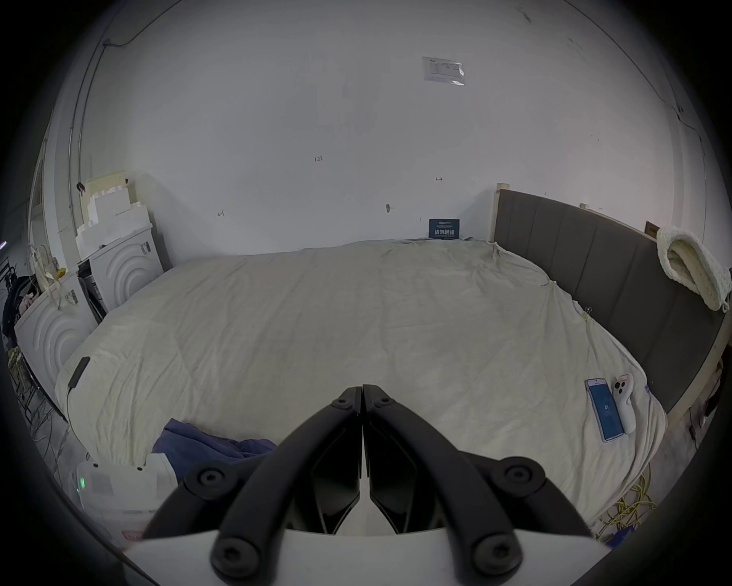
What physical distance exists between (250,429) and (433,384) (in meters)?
0.334

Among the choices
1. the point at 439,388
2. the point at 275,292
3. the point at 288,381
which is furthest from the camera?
the point at 275,292

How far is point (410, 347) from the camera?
1.459ft

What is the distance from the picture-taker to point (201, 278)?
843 mm

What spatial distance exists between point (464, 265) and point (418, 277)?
21.3 centimetres

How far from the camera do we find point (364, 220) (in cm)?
110.6

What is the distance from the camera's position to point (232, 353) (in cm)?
44.1

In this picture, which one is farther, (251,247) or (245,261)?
(251,247)

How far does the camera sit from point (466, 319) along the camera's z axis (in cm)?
50.0

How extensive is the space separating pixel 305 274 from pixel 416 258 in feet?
1.461

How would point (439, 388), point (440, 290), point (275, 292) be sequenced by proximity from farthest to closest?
point (275, 292), point (440, 290), point (439, 388)

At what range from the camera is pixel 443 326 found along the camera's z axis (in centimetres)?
49.0

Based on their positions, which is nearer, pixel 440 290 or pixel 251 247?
pixel 440 290

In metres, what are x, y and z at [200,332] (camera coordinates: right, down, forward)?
(-0.480, 0.112, 0.502)

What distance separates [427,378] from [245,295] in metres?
0.632

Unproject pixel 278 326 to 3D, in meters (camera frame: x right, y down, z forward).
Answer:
(-0.228, 0.085, 0.524)

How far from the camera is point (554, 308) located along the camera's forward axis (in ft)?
1.528

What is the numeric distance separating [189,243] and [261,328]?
1.215m

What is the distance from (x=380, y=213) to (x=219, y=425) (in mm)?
1091

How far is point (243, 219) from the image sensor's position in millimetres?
1089

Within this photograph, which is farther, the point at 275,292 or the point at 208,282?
the point at 208,282

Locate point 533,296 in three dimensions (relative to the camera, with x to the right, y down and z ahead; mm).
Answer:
(509, 9, 536)

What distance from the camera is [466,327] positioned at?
47.5 centimetres
